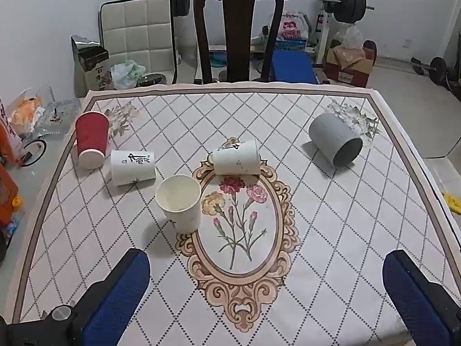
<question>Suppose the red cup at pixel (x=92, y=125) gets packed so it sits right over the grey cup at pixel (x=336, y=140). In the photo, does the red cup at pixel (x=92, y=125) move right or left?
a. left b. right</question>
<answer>b. right</answer>
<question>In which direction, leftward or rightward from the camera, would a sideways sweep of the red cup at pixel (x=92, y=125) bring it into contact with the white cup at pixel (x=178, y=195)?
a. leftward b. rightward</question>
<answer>b. rightward</answer>
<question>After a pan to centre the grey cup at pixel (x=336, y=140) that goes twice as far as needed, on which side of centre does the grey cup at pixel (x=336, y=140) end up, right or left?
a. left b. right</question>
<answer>a. left</answer>
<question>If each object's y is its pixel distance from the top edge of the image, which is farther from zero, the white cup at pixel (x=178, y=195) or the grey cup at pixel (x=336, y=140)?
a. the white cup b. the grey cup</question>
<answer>a. the white cup</answer>
